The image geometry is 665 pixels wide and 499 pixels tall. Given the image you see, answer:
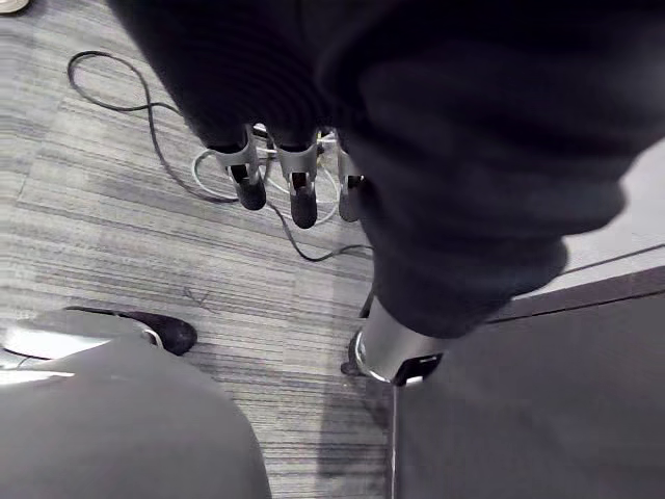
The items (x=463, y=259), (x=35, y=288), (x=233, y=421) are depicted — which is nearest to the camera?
(x=463, y=259)

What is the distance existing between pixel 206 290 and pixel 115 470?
0.532 meters

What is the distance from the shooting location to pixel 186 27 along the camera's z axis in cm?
6.1

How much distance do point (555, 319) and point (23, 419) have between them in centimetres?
32.6

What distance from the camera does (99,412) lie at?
117 mm

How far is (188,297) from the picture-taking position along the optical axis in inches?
22.95

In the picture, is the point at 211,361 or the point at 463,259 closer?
the point at 463,259

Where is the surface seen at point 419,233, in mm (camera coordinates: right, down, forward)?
(19, -7, 77)

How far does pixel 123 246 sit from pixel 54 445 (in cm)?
55.5

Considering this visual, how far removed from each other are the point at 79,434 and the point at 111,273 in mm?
539

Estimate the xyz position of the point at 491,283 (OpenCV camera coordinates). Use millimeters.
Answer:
(40, 6, 84)

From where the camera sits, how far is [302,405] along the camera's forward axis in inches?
24.48

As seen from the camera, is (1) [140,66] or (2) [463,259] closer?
(2) [463,259]

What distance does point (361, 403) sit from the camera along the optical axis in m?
0.667

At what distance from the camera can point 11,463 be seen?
0.089 metres

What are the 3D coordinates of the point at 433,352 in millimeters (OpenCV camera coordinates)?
(39, 39, 133)

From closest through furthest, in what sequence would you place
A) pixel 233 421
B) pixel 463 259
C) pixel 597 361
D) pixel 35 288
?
pixel 463 259 → pixel 233 421 → pixel 597 361 → pixel 35 288

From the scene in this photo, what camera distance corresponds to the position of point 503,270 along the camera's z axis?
0.082 meters

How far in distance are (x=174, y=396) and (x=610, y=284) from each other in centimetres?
29.0

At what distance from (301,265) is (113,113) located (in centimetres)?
46.2

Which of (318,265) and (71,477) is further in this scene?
(318,265)

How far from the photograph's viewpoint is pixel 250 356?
605 millimetres

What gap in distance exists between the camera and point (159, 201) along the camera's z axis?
1.959 ft
